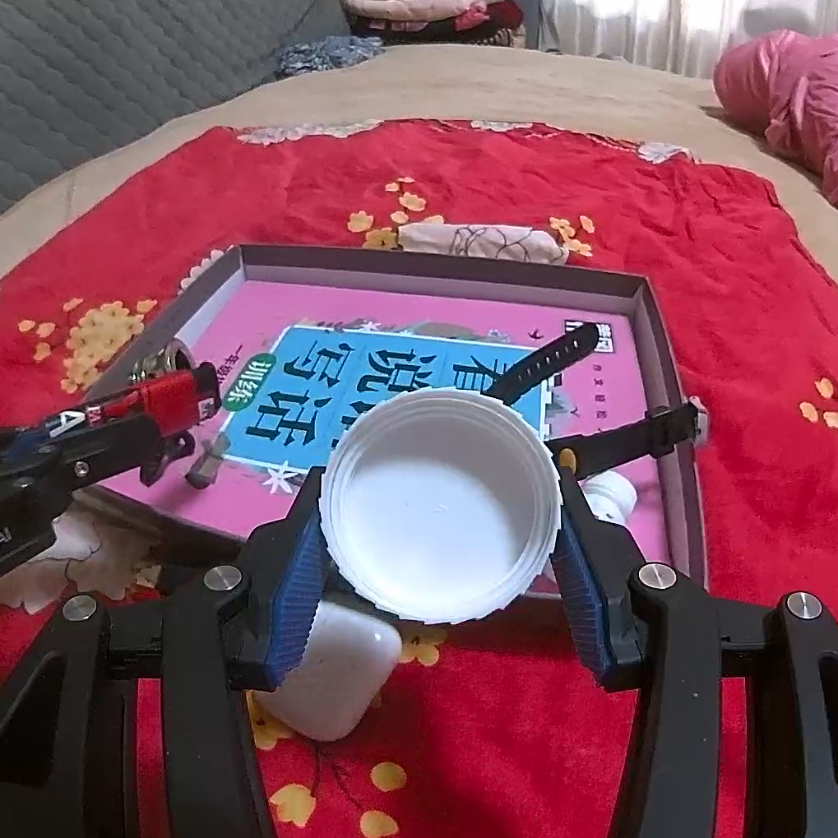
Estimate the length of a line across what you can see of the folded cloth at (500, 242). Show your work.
Actual span ≈ 13.7 cm
Edges: (398, 232), (569, 249)
Apparent span = √((569 - 398)² + (249 - 232)²) = 172 px
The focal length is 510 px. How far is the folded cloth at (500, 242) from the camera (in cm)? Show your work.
Distance from the camera = focal length · actual span / apparent span = 510 · 13.7 / 172 = 40.6 cm
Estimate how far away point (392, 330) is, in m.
0.32
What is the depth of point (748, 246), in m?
0.42
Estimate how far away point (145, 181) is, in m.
0.55
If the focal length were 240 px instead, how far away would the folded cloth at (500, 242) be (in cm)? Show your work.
Distance from the camera = focal length · actual span / apparent span = 240 · 13.7 / 172 = 19.1 cm
